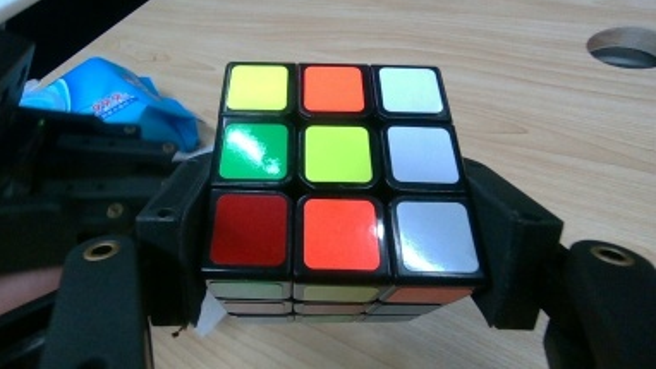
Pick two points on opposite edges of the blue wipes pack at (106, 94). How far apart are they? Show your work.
Physical size ≈ 11.3 cm
Edges: (55, 80), (199, 120)
Apparent size = sqrt((199 - 55)^2 + (120 - 80)^2) = 149 px
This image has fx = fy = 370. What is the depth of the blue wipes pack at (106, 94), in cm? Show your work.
Distance from the camera = focal length * physical size / apparent size = 370 * 11.3 / 149 = 28.1 cm
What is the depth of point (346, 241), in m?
0.08
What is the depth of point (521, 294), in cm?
7.0
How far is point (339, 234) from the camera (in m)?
0.08
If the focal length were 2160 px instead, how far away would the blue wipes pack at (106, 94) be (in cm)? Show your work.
Distance from the camera = focal length * physical size / apparent size = 2160 * 11.3 / 149 = 163.8 cm
